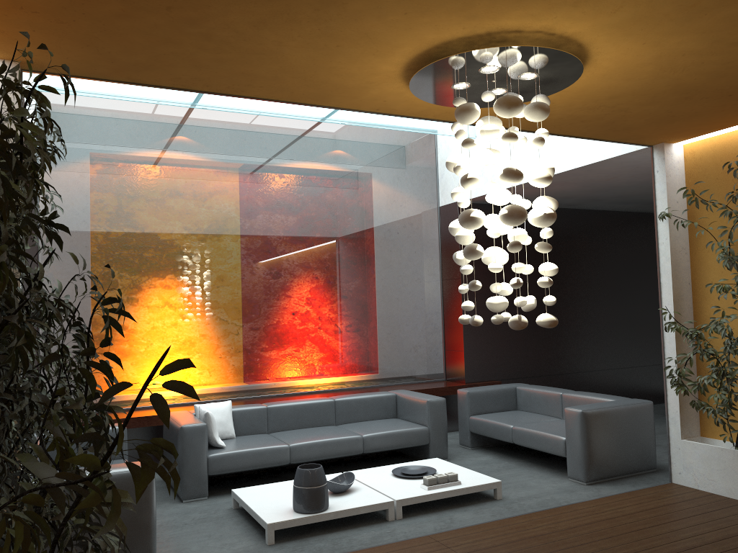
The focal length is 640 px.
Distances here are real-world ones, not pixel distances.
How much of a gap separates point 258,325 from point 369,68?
4.56 metres

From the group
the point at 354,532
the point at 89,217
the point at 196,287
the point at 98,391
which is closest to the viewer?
the point at 98,391

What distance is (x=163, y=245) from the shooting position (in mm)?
7253

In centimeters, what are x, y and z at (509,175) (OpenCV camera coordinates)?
(75, -54, 342)

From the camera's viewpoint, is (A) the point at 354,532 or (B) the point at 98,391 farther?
(A) the point at 354,532

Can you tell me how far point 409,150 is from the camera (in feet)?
28.8

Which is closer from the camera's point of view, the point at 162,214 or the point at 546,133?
the point at 546,133

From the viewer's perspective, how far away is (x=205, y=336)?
24.3 ft

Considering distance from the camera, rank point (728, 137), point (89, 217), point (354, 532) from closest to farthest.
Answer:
point (354, 532)
point (728, 137)
point (89, 217)

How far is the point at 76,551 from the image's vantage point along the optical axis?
1383 mm

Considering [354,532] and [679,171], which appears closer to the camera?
[354,532]

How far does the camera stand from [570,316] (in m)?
9.24

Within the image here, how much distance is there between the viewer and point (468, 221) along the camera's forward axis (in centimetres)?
348

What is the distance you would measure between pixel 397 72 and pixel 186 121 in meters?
4.38

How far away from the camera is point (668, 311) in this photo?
17.4ft

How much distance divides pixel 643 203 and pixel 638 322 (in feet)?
6.29

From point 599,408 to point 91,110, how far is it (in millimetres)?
6072

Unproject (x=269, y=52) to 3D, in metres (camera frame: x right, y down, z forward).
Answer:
(-0.53, -1.20, 3.43)

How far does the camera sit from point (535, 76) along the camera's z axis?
3.72m

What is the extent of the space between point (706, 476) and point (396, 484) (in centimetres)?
257

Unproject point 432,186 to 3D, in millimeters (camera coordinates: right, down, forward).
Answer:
(878, -1259, 8900)

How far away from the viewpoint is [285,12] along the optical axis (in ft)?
9.76

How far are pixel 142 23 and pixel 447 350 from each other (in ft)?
21.3
